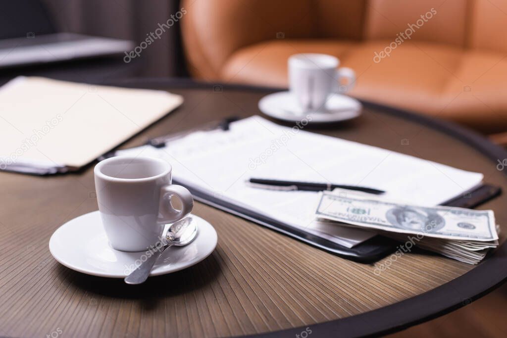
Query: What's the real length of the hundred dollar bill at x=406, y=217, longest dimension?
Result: 14.3 centimeters
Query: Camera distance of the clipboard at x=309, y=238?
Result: 62.9 centimeters
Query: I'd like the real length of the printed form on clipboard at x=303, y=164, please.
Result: 34.1 centimeters
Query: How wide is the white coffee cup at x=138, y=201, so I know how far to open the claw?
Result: 6.8 centimeters
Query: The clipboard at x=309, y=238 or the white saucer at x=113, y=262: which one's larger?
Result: the clipboard
